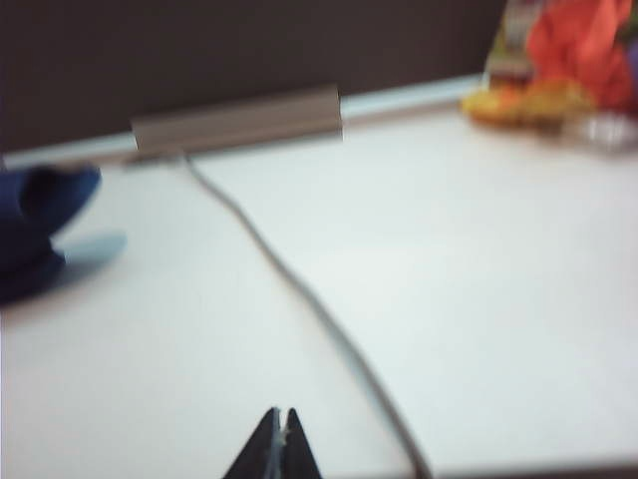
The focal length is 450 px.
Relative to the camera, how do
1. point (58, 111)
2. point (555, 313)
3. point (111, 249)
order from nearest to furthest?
point (555, 313), point (111, 249), point (58, 111)

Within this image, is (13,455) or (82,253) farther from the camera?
(82,253)

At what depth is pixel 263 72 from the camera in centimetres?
77.9

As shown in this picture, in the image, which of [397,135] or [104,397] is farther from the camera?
[397,135]

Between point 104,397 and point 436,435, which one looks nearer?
point 436,435

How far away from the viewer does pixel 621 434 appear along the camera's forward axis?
0.735ft

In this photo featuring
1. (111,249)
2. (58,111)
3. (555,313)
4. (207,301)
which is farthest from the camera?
(58,111)

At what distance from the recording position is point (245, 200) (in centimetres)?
56.8

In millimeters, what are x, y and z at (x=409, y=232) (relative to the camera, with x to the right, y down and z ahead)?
(81, -6, 435)

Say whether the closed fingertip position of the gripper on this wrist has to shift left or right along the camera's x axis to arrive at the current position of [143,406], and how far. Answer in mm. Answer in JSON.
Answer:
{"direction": "left", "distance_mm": 109}

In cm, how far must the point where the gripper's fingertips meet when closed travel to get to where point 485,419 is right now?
18.8

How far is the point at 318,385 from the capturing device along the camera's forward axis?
28.6 centimetres

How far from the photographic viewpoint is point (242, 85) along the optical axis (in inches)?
31.16

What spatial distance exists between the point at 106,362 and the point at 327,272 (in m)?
0.186

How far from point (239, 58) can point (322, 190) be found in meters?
0.352

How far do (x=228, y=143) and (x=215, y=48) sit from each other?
0.508 ft

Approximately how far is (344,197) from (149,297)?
0.240m

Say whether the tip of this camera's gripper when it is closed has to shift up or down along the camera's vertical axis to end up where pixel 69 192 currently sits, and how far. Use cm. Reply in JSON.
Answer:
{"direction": "up", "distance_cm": 8.0}

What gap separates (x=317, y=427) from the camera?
25.9 cm

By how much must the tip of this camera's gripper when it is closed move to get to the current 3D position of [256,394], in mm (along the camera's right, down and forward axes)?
(-34, 62, 192)

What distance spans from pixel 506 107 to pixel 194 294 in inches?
18.41

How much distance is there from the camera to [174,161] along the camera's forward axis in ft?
2.492

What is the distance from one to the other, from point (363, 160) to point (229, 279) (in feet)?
0.953

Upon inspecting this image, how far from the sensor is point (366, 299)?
35.4 cm

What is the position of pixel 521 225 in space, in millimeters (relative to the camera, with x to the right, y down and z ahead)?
(179, -12, 412)

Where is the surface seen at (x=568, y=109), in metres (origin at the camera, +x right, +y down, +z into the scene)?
(0.290, -0.153, 0.542)

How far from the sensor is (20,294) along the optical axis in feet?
1.431
